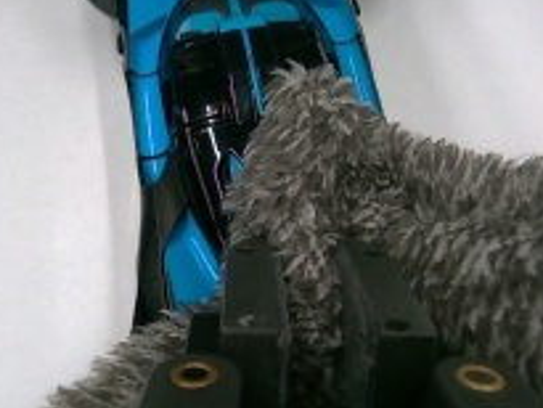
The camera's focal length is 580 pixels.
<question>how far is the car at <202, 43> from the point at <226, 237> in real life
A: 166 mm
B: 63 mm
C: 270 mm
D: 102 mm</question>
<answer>B</answer>
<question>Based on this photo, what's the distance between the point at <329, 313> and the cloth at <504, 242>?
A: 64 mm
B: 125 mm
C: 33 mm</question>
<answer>C</answer>
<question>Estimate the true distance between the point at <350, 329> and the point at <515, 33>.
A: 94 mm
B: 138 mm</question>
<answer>B</answer>
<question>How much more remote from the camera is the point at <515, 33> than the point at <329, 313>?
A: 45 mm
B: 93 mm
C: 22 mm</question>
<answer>B</answer>
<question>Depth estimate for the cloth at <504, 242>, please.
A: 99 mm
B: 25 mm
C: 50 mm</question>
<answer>A</answer>
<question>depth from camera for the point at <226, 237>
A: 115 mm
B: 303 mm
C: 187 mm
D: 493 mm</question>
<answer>A</answer>
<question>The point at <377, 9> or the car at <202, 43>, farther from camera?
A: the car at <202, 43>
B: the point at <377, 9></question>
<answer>B</answer>
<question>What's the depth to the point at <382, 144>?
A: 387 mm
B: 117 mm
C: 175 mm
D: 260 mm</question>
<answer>B</answer>
